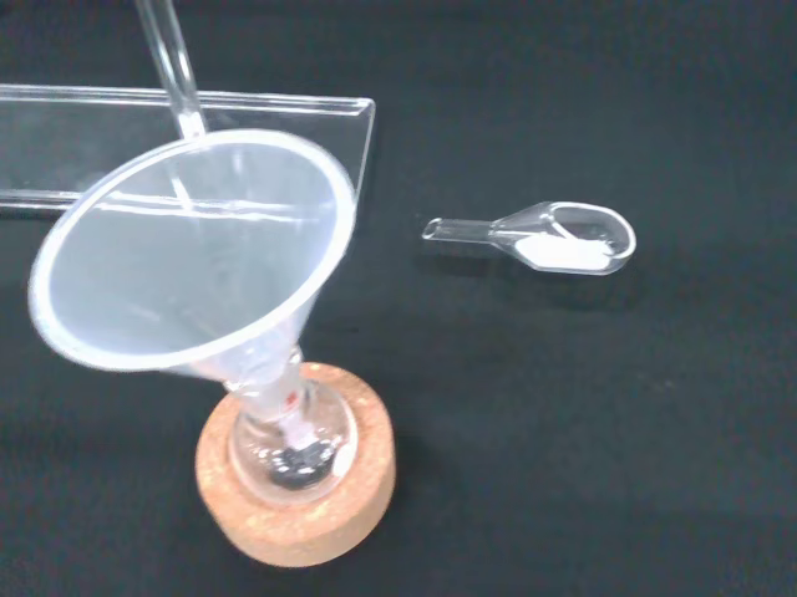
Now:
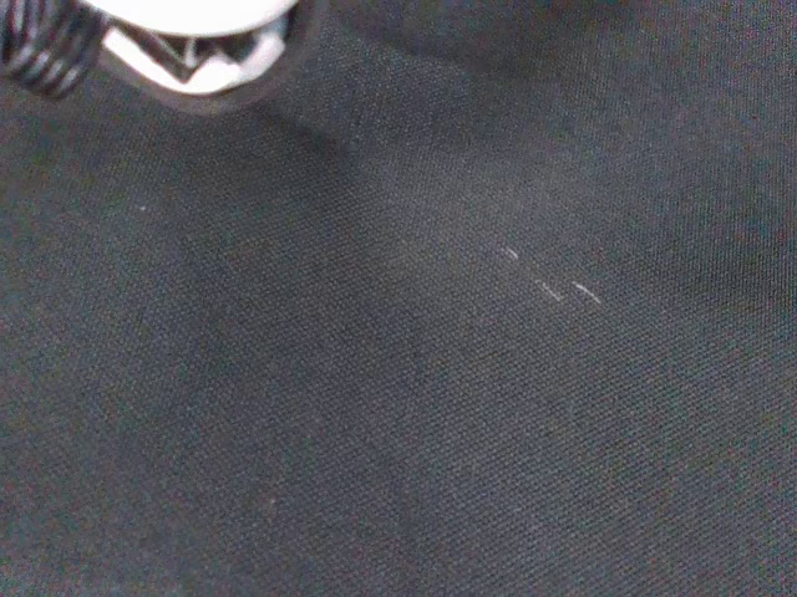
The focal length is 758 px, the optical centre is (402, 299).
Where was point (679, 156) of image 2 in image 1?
[704, 324]
